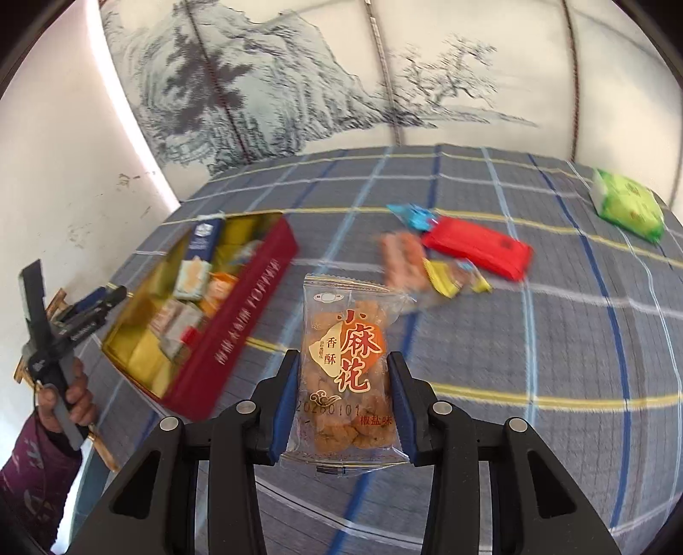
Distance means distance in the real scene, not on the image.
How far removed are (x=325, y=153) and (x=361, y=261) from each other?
42.4cm

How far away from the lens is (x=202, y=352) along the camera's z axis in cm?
18.2

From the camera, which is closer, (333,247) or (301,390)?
(301,390)

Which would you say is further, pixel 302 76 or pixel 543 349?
pixel 302 76

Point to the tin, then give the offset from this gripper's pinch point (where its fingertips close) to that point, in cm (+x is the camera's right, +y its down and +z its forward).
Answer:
[239, 325], offset (-9.5, -0.4, 9.6)

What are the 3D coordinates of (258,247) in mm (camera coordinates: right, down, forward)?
(-81, -40, 244)

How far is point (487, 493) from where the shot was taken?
0.106 metres

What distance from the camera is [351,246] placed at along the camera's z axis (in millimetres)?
296

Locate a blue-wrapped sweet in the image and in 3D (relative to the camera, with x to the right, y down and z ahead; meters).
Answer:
[412,214], at (0.076, -0.082, 0.270)

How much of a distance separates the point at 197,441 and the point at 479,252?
0.258 metres

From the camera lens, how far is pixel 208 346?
0.189 meters

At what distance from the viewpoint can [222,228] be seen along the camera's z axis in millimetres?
310

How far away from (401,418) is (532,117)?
2.370 ft

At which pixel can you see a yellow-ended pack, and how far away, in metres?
[453,273], 0.207 metres

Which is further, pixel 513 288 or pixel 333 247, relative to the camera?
pixel 333 247

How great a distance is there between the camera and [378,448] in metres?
0.093

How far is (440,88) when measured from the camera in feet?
1.539

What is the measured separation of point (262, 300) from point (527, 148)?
2.289ft

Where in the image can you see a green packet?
(628, 205)

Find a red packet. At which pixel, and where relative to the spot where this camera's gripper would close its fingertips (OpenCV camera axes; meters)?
[478, 246], offset (0.134, -0.080, 0.105)

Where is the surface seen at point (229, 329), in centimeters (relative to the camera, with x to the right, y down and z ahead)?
(-9.9, 3.5, 21.2)

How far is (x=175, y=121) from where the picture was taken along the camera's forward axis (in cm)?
67.4
